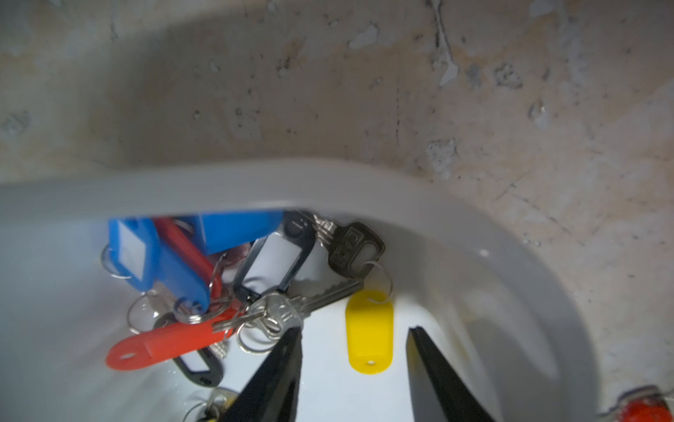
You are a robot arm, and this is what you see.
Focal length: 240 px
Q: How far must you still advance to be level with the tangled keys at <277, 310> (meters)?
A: 0.016 m
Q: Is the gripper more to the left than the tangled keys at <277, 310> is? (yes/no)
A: No
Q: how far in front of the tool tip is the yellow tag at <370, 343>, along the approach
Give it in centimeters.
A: 0.9 cm
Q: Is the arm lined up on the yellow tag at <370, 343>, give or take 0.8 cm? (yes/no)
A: No
